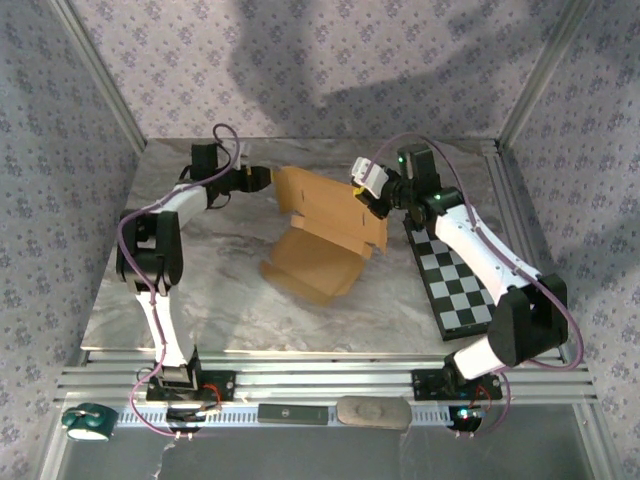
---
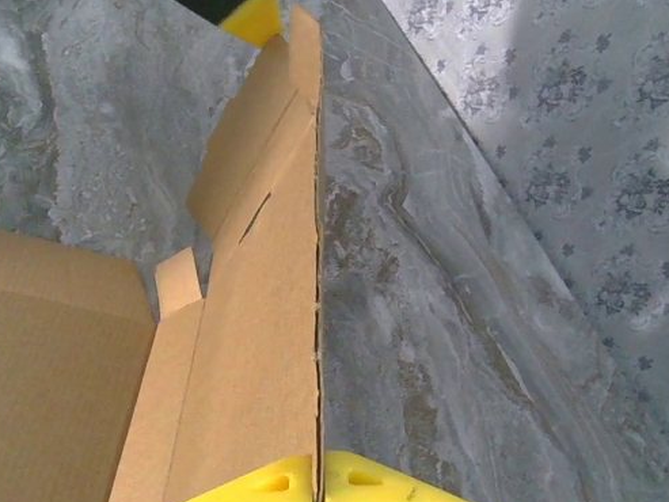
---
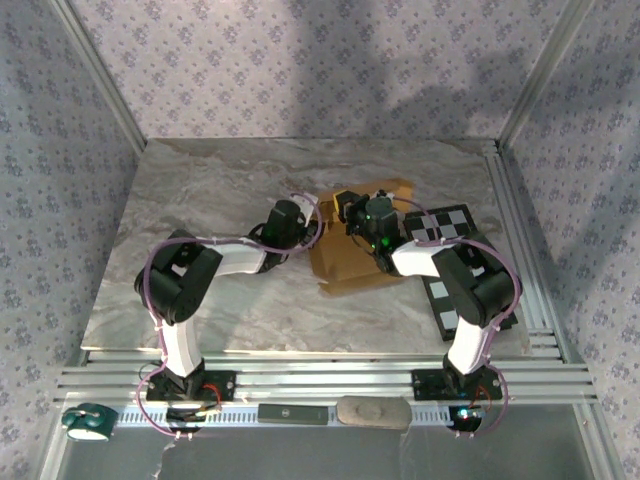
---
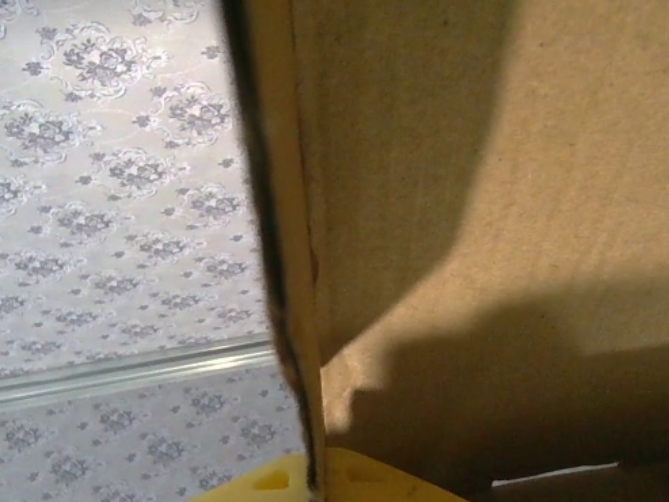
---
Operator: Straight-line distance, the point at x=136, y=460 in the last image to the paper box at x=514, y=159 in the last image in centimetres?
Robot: 74.9 centimeters
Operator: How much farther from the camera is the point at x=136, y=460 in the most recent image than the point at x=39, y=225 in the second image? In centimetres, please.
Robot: 36.4 centimeters
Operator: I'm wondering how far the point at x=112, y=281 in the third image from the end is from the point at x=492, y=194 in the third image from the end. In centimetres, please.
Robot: 35.6 centimeters
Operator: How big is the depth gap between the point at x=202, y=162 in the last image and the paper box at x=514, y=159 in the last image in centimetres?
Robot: 41.0 centimeters
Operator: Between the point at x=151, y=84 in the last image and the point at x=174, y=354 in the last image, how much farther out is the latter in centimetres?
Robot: 34.7 centimeters
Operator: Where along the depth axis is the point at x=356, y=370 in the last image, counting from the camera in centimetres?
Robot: 10.3 centimeters
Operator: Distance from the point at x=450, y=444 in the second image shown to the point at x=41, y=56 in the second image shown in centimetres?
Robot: 42.1 centimeters
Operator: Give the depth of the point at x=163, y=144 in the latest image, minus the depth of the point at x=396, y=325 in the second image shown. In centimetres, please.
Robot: 6.7 centimeters
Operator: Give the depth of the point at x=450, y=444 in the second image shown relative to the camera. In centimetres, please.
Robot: 36.4 centimeters
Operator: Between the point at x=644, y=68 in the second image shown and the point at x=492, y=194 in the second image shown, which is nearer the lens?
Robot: The point at x=644, y=68 in the second image shown
